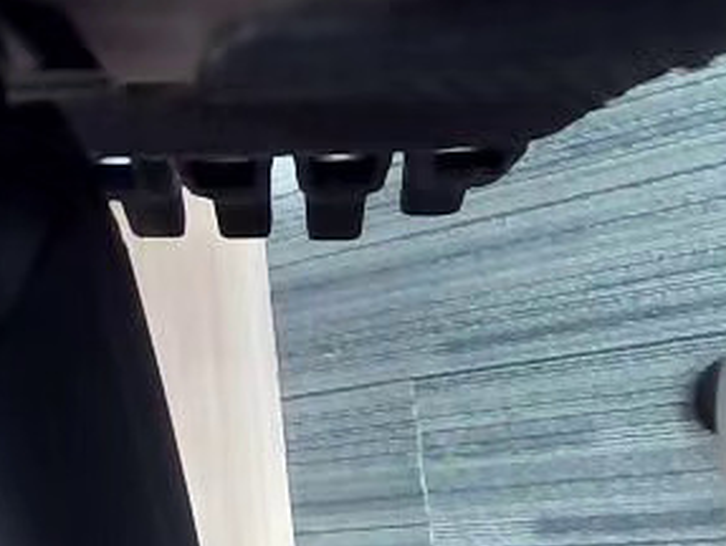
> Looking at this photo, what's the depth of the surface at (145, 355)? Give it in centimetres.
Around 7.4 centimetres.
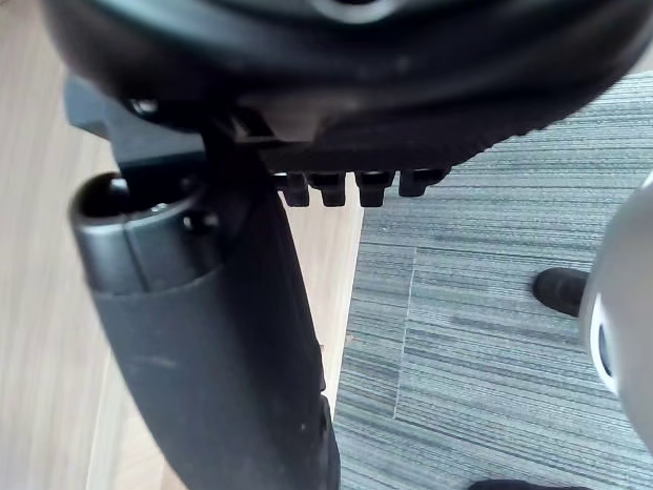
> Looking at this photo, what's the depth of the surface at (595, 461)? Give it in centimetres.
Around 43.5 centimetres.
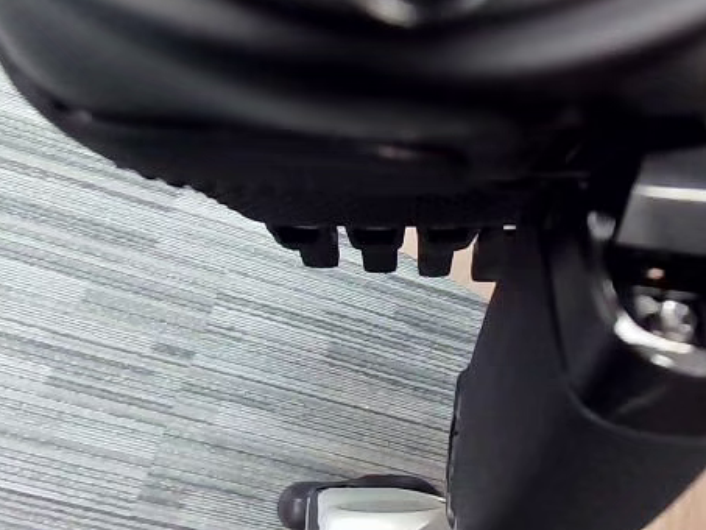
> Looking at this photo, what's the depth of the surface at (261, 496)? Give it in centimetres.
Around 52.8 centimetres.
